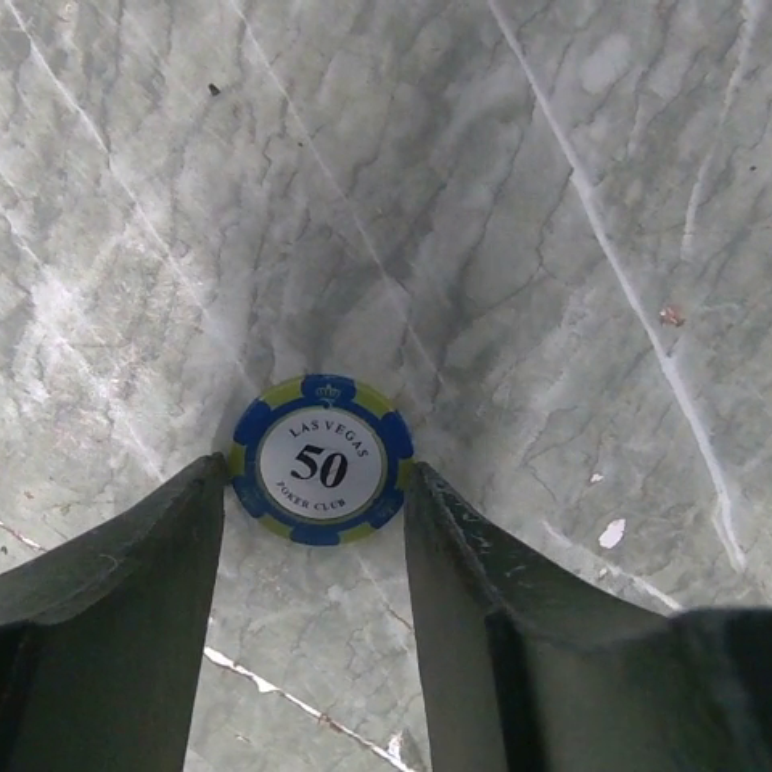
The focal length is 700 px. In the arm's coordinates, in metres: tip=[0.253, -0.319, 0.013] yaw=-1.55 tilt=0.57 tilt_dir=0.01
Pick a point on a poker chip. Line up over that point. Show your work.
Poker chip: at (322, 451)
Going straight down, the gripper lands at: (314, 471)
Offset right in the picture ≈ 0.002 m
Offset up in the picture ≈ 0.005 m
Picture right, in the arm's axes = (cos(yaw), sin(yaw)) = (cos(-1.55), sin(-1.55)) = (0.021, -1.000)
Picture up, in the arm's axes = (-sin(yaw), cos(yaw)) = (1.000, 0.021)
Move = offset right × picture right + offset up × picture up = 0.002 × (0.021, -1.000) + 0.005 × (1.000, 0.021) = (0.005, -0.002) m
Target = tip + move = (0.253, -0.319) + (0.005, -0.002) = (0.258, -0.321) m
Length of the move = √(0.005² + (-0.002)²) = 0.005 m
Lined up before the move (within 0.02 m)? 0.005 < 0.02, so yes
